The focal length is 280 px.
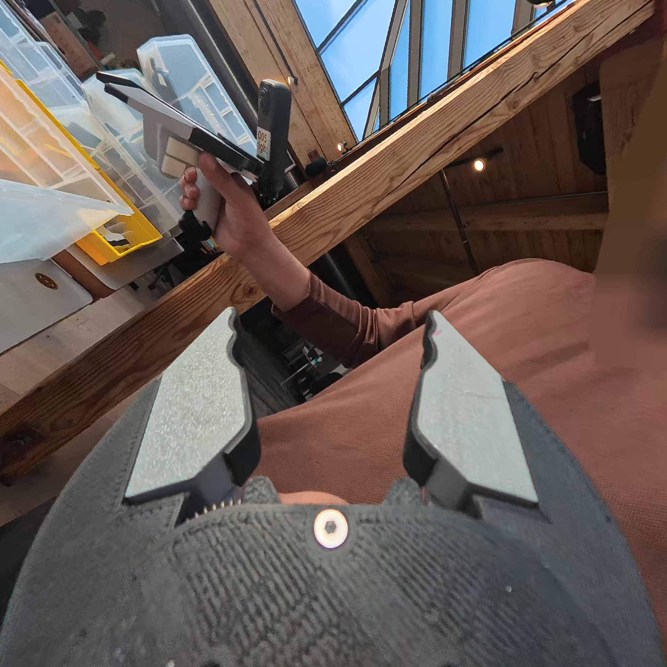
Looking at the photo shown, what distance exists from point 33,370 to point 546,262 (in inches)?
70.01

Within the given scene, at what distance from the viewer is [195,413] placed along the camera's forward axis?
76 millimetres

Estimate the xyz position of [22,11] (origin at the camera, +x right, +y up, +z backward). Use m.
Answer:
(-2.396, 2.479, -2.153)

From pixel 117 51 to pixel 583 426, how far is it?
7.839 meters

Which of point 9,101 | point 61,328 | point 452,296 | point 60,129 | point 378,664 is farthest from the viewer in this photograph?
point 61,328

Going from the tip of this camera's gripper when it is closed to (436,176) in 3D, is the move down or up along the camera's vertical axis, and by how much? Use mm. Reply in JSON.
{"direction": "up", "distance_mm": 1876}

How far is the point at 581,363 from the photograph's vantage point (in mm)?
222

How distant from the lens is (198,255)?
3523mm

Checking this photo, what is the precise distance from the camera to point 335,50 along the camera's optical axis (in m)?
4.767

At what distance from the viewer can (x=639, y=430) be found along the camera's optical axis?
17.7 cm

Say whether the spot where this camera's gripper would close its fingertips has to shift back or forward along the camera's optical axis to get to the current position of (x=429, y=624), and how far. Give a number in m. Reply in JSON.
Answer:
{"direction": "back", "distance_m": 0.112}

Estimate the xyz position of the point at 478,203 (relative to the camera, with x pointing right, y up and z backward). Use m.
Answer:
(1.618, 1.455, -3.130)

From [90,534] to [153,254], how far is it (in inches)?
47.08

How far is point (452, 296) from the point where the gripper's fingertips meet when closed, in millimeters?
319

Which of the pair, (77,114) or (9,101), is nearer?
(9,101)

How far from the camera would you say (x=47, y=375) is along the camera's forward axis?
4.050 ft

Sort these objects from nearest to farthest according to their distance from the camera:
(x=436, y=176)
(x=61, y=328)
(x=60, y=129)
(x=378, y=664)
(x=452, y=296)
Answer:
(x=378, y=664) < (x=452, y=296) < (x=60, y=129) < (x=61, y=328) < (x=436, y=176)

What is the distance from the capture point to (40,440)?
33.74 inches

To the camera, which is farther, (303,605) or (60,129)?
(60,129)

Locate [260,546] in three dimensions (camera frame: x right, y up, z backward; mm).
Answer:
(-12, -36, -48)

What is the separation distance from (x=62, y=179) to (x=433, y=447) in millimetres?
735

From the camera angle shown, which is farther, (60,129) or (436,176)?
(436,176)

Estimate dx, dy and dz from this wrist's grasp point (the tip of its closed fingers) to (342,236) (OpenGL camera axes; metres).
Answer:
(0.031, 0.318, -0.811)

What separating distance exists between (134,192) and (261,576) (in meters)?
1.065

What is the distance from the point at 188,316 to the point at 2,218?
2.014 ft

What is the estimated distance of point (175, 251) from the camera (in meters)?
1.386

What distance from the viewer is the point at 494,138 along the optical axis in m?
2.520
